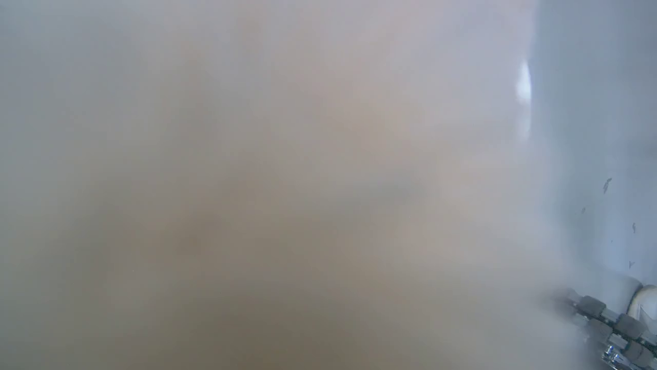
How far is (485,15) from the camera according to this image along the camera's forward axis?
28.6 cm

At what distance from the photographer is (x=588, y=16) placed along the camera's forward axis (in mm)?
359
